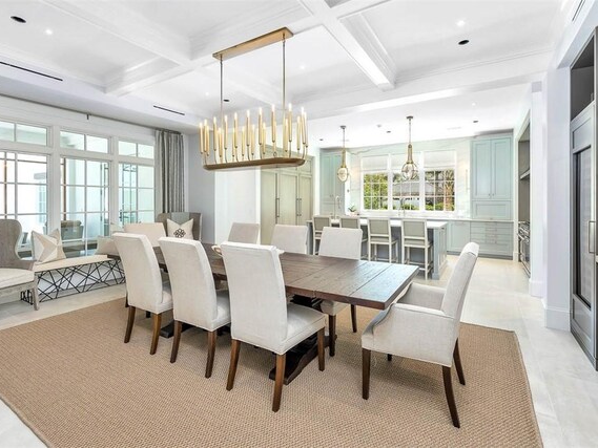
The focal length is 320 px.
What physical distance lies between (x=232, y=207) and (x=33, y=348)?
3.79 meters

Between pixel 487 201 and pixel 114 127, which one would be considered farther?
pixel 487 201

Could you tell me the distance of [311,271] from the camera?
2486 millimetres

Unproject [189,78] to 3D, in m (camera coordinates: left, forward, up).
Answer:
(1.34, 4.06, 1.80)

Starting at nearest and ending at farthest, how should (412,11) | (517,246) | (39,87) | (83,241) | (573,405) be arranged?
1. (573,405)
2. (412,11)
3. (39,87)
4. (83,241)
5. (517,246)

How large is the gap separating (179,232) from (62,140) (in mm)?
1971

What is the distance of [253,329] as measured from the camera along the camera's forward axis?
79.0 inches

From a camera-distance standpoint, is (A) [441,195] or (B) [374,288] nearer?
(B) [374,288]

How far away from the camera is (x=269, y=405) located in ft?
6.28

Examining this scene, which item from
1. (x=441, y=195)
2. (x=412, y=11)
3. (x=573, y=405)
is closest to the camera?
(x=573, y=405)

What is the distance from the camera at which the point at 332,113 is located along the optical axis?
455 cm

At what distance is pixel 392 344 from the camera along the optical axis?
1843mm

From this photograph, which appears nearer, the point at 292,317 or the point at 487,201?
the point at 292,317

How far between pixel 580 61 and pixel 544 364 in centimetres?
251

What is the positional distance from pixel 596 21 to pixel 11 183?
236 inches

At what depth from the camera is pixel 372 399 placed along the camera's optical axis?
194 centimetres

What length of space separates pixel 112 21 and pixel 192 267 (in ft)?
6.94

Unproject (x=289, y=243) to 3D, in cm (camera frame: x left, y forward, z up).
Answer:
(10, 359, -22)

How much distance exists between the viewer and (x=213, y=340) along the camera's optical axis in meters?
2.27

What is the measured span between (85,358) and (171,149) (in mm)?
3973

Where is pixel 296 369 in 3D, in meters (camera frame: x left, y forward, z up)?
(0.01, 2.24, -1.01)

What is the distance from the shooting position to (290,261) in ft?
9.50

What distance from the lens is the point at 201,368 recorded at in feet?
7.80
